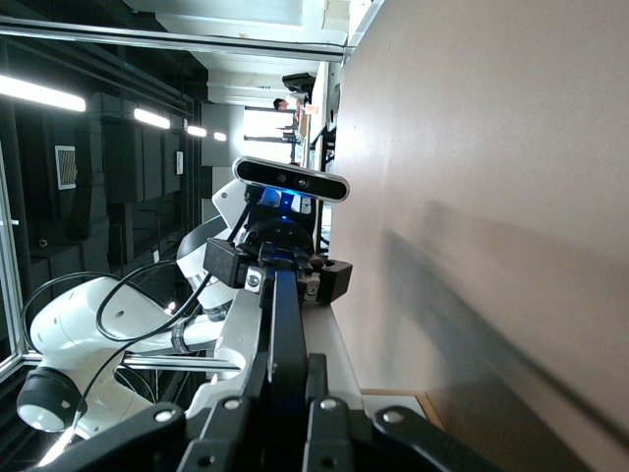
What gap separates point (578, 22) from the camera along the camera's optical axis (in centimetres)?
20.2

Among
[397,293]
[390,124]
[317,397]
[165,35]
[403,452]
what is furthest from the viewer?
[165,35]

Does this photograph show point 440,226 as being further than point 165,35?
No

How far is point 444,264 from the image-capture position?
36.8 cm

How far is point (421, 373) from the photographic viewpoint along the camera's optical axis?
41.7 centimetres

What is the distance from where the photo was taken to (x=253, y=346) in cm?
21.6

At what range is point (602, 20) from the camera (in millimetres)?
186

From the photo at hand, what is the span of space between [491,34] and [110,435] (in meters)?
0.342

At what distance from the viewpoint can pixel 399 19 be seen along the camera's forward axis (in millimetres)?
567

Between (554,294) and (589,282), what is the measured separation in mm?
26

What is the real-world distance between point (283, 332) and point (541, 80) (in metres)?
0.214

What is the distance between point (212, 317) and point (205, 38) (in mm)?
1060

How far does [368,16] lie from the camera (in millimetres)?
838

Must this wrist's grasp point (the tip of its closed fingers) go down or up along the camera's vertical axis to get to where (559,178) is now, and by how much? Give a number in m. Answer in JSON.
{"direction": "up", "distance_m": 0.093}

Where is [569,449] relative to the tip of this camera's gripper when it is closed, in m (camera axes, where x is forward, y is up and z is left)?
(0.032, -0.050, -0.142)

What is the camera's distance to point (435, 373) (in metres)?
0.376

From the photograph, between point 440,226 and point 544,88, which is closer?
point 544,88

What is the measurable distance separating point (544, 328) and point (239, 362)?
6.93 inches

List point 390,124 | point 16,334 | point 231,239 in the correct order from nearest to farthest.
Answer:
1. point 231,239
2. point 390,124
3. point 16,334

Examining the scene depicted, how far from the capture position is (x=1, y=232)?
1.321 metres

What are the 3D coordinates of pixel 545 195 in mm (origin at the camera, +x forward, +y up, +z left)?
(222, 25, -135)

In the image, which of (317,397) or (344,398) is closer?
(317,397)

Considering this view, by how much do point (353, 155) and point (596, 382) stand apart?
81.9cm

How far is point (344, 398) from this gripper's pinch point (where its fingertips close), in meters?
0.027

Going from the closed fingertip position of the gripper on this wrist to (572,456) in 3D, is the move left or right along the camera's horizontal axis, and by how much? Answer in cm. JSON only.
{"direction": "right", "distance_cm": 14.2}

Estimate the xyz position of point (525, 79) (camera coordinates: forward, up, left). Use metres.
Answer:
(0.246, 0.103, -0.136)

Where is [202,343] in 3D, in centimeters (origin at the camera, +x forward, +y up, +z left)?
(54.9, -15.4, 16.5)
